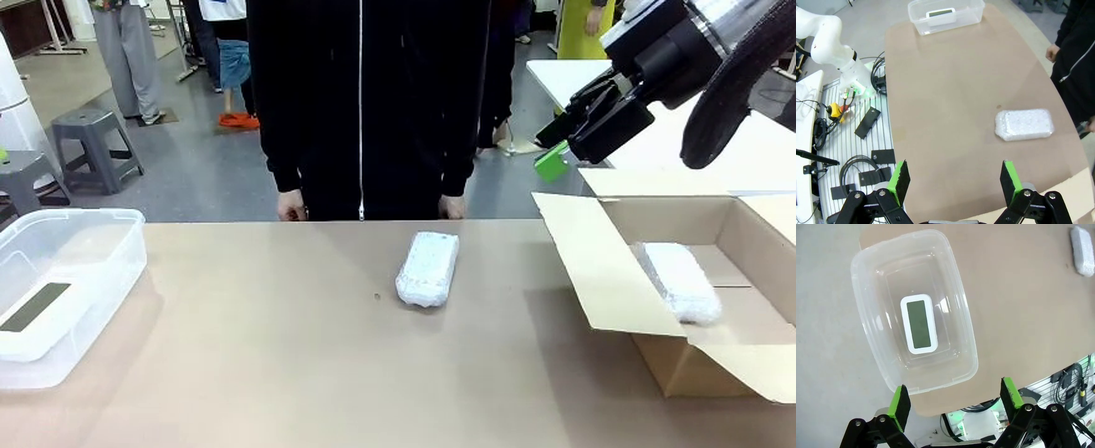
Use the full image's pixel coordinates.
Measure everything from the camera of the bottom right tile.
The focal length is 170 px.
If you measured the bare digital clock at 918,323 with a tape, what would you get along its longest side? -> 136 millimeters
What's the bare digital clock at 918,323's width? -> 71 millimeters
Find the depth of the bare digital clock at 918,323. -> 378 millimeters
